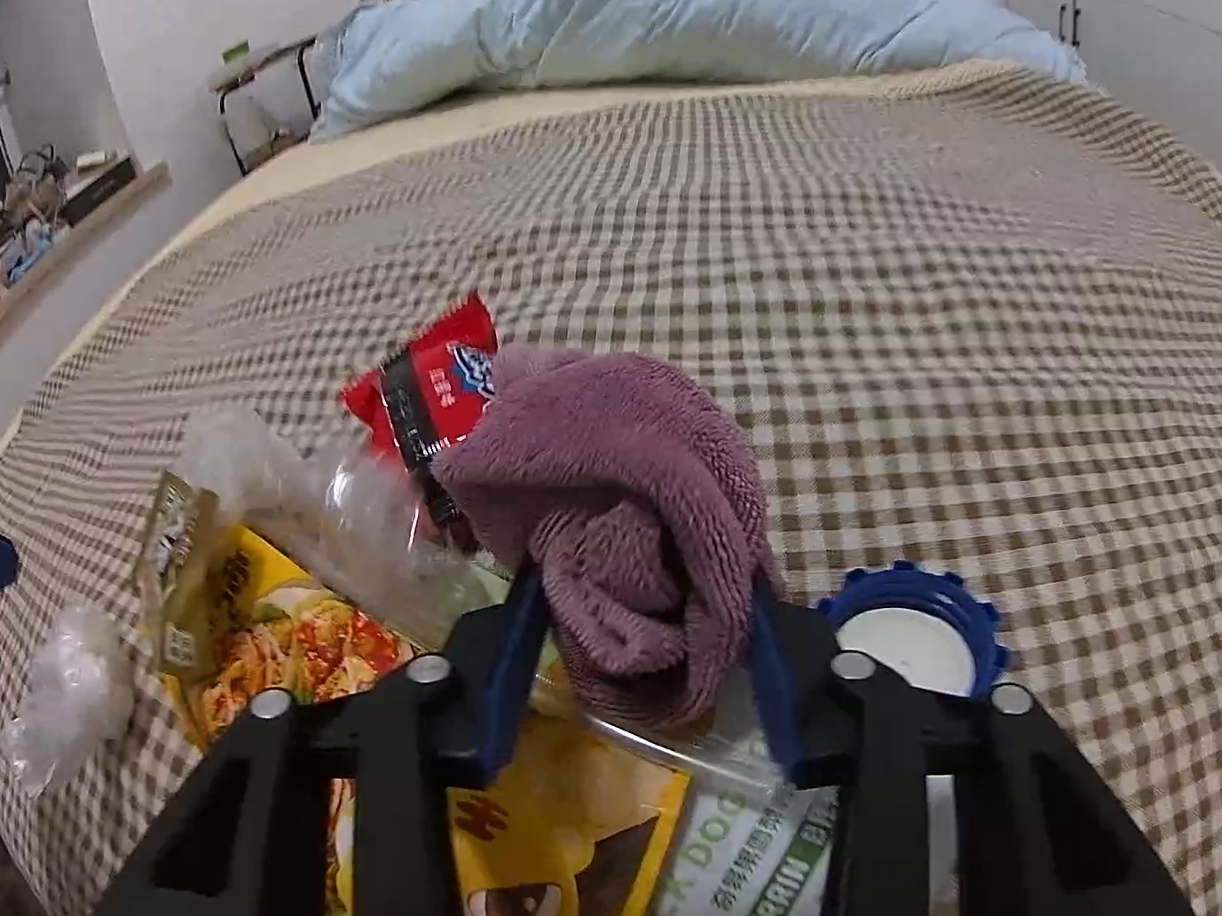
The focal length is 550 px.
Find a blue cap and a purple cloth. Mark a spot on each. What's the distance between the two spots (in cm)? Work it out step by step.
Blue cap: pixel (912, 635), depth ≈ 13.0 cm
Purple cloth: pixel (619, 510), depth ≈ 10.7 cm
Offset across the image ≈ 8.9 cm
Depth offset = 13.0 − 10.7 = 2.3 cm
Total distance = √(offset across the image² + depth offset²) = √(8.9² + 2.3²) = 9.2 cm
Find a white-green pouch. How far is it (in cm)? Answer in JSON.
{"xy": [753, 883], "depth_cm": 8.8}
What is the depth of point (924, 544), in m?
0.15
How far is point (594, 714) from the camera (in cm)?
11.1
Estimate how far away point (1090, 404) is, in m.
0.17
